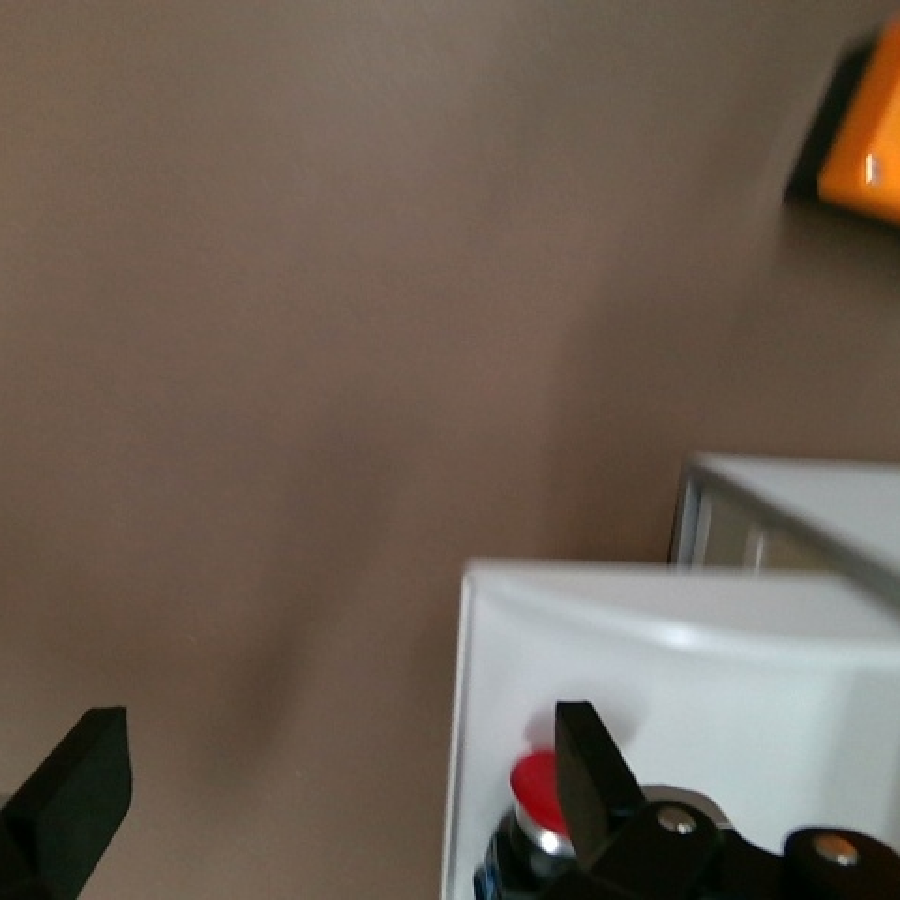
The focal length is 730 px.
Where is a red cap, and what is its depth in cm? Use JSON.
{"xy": [533, 777], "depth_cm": 24.4}
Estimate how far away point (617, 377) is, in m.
0.382
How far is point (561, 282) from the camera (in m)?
0.371
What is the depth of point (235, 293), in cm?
37.6
